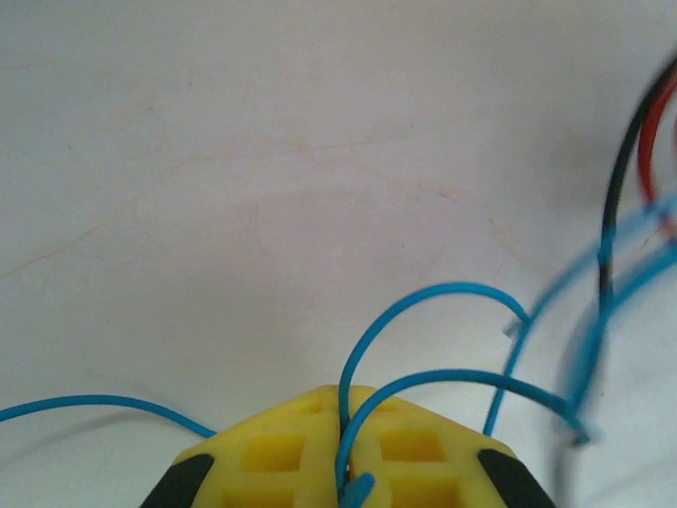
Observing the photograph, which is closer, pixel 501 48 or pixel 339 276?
pixel 339 276

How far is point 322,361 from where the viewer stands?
0.107 meters

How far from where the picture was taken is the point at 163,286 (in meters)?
0.099

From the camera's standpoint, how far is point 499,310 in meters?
0.123

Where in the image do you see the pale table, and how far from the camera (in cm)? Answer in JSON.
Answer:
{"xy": [212, 159], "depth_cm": 10.6}

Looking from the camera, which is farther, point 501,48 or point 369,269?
point 501,48

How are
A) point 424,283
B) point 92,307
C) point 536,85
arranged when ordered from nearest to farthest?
point 92,307 → point 424,283 → point 536,85

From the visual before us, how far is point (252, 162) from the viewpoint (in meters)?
0.109

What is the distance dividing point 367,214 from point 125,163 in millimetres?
63

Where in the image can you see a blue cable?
[455, 285]

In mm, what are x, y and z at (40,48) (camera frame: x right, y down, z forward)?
(-71, -49, 98)

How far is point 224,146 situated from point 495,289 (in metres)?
0.087

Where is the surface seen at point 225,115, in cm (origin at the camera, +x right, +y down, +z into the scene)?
(-3.0, -3.6, 10.8)

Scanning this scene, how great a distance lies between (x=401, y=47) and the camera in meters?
0.126

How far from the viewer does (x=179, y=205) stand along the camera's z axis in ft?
0.335

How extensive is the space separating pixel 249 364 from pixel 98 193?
2.14 inches

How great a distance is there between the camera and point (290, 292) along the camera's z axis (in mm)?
107

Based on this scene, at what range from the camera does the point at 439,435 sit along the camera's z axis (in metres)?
0.069

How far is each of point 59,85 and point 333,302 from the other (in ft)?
0.278
